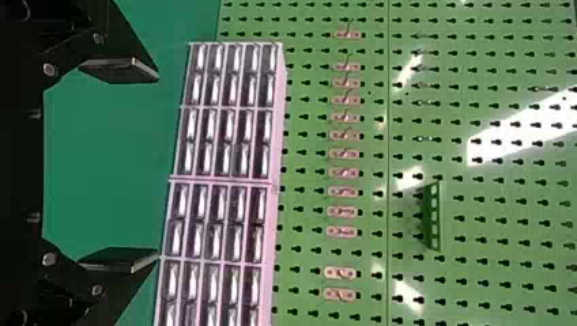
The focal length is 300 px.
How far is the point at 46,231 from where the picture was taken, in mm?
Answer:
344 mm
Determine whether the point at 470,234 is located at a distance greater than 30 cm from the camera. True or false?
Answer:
true
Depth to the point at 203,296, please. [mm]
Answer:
581 mm
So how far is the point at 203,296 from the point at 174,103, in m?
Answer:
0.408 m
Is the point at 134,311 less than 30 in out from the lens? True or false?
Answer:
true
